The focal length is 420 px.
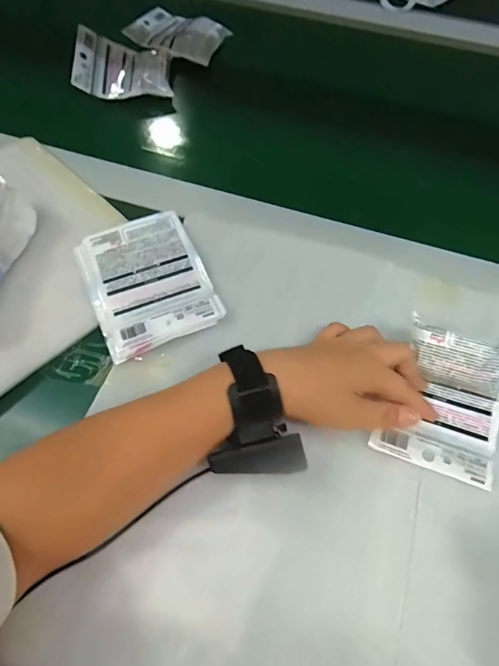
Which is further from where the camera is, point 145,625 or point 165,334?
point 165,334

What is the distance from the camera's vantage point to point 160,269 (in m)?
0.405

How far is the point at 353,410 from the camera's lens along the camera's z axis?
30.7 centimetres

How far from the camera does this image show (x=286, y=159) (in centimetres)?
67.9

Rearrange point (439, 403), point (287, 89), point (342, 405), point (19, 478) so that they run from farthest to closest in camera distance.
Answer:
1. point (287, 89)
2. point (439, 403)
3. point (342, 405)
4. point (19, 478)

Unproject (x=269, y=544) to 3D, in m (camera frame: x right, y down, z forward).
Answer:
(0.015, 0.158, 0.310)

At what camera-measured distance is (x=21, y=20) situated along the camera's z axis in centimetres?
79.3

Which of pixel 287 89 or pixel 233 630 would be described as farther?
pixel 287 89

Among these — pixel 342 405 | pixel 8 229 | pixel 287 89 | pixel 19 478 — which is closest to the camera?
pixel 19 478

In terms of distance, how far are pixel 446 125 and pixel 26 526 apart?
73.1 centimetres

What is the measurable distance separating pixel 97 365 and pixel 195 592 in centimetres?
20.3

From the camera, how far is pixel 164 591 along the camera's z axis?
0.950 feet

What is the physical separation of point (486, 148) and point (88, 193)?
0.606 meters

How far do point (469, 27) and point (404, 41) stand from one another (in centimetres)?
15.3

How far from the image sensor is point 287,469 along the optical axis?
309 millimetres

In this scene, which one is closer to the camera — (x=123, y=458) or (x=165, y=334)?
(x=123, y=458)

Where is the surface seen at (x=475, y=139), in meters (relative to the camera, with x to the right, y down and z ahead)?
(0.348, -0.298, 0.642)

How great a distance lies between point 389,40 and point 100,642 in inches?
28.87

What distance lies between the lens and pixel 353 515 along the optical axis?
0.321m

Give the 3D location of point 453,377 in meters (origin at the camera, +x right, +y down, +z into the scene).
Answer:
(0.171, 0.037, 0.347)

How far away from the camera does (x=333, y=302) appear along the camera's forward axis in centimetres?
40.7

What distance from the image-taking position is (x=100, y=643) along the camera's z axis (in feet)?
0.900

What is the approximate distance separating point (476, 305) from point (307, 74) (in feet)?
1.402
